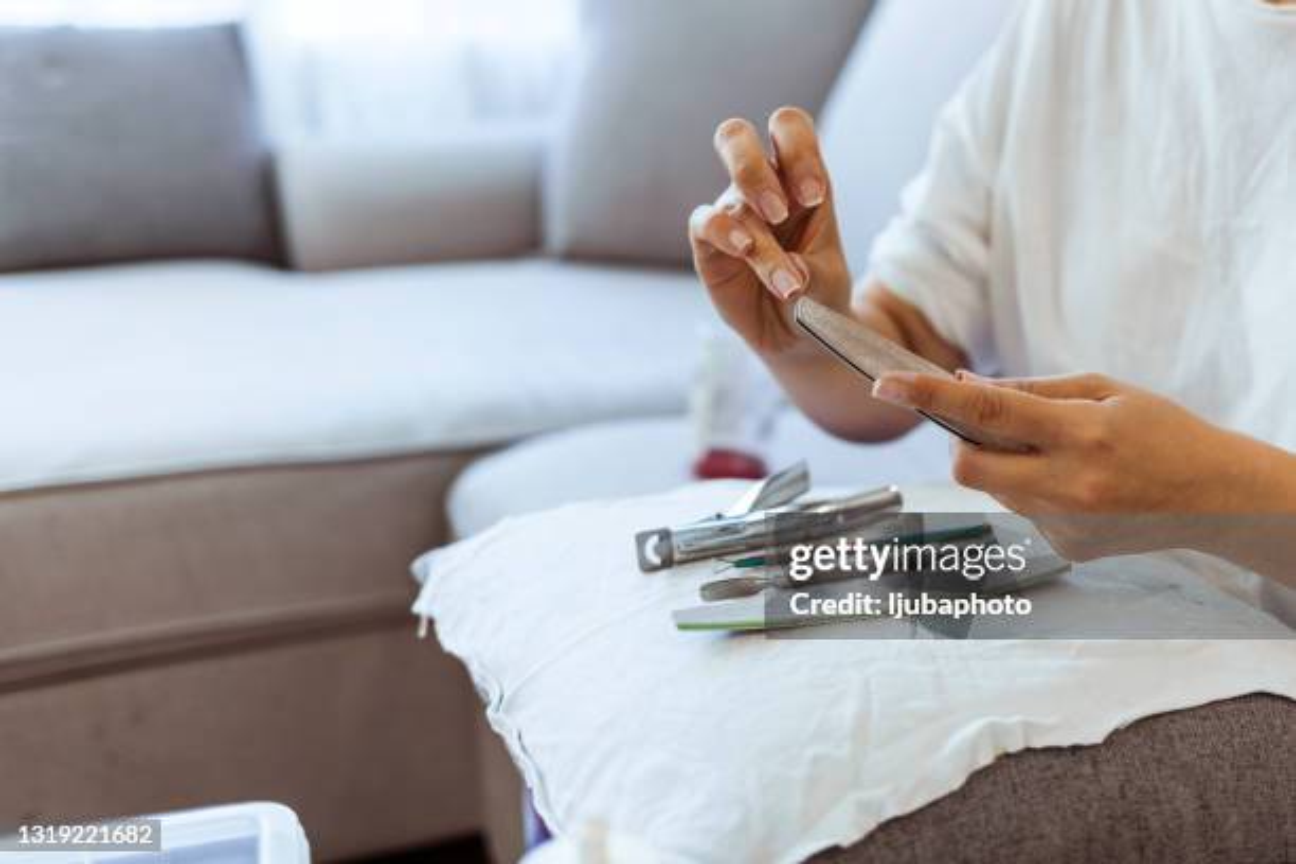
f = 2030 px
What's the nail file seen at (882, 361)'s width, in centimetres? 2.2
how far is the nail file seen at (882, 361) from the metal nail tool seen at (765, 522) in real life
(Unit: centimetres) 11.5
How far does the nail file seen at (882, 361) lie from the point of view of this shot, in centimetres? 99.1
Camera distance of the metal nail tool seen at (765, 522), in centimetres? 105.1
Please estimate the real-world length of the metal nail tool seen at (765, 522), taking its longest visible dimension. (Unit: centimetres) 14.0
